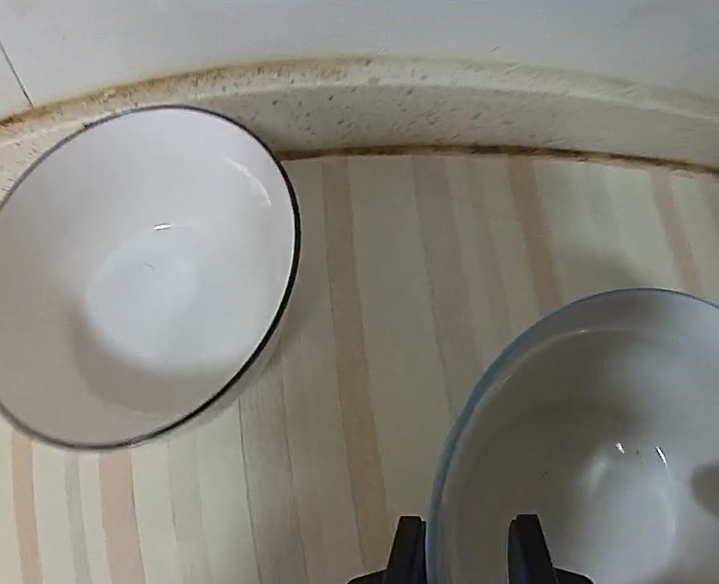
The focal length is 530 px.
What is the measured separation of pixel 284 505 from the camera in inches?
6.98

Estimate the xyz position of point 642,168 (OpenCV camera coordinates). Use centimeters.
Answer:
(14.8, -7.2, 25.1)

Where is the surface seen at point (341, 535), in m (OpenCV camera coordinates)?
(-0.009, 0.085, 0.174)

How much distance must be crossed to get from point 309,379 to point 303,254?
0.051 meters

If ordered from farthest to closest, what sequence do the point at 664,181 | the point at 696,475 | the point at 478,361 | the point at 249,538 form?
the point at 664,181, the point at 478,361, the point at 249,538, the point at 696,475

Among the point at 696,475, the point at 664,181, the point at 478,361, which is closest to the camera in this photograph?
the point at 696,475

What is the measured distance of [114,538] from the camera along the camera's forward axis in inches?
6.61

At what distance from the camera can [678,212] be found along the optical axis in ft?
0.793

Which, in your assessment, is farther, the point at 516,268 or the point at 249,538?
the point at 516,268

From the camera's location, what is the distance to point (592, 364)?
13.0cm

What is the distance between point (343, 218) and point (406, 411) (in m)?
0.084

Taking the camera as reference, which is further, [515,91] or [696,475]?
[515,91]

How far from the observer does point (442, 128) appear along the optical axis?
0.777 ft

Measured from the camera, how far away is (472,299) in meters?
0.213

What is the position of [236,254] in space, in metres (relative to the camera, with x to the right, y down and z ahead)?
(-0.050, -0.016, 0.212)

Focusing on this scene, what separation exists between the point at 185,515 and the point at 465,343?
12.7 centimetres

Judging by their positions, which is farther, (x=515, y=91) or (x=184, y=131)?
(x=515, y=91)

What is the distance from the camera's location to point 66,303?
20.2 centimetres

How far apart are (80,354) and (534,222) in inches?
8.00

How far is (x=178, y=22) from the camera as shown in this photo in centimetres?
17.7

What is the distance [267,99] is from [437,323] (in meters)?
0.119

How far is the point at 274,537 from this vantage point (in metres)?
0.172

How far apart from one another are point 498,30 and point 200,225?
5.74 inches
